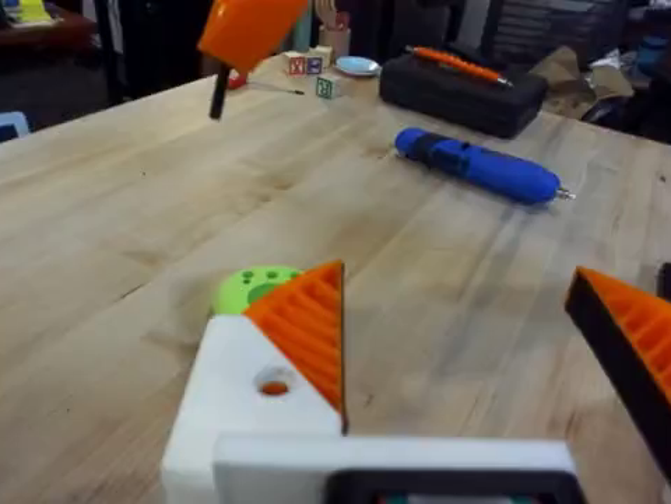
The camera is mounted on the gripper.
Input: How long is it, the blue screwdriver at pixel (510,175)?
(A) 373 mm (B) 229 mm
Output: B
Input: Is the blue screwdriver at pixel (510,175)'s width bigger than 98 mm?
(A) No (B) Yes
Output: A
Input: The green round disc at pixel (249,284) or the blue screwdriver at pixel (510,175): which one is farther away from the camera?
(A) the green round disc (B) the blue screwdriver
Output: B
